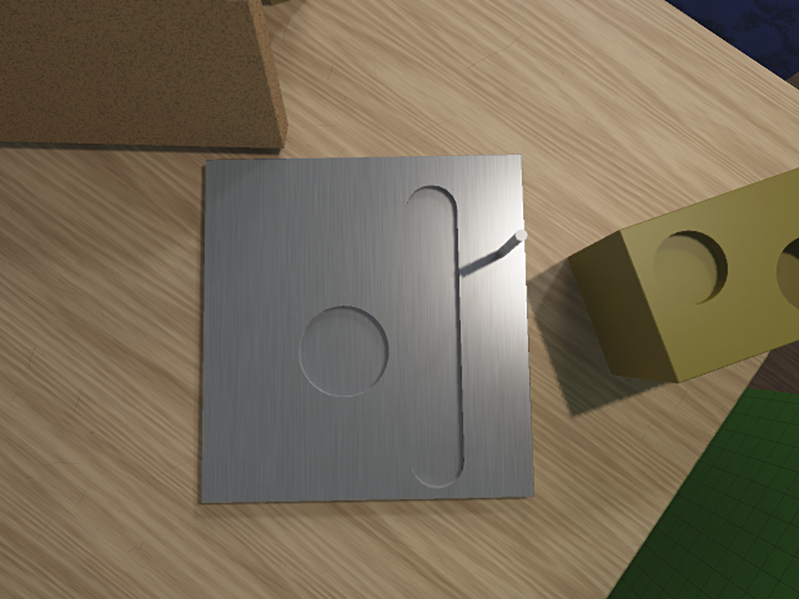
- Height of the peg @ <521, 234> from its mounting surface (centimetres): 5.1
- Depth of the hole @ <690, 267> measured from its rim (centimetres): 0.6
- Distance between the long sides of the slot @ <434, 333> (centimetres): 2.9
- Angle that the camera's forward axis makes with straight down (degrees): 5
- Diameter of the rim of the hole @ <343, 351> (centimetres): 5.0
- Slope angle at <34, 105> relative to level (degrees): 66
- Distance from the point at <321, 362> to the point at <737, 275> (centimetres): 20.7
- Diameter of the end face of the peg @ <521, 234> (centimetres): 0.5
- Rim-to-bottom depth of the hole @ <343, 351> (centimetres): 0.5
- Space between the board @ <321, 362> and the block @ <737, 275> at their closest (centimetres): 2.6
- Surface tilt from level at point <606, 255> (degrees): 90
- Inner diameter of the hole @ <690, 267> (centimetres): 3.3
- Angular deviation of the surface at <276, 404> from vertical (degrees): 90
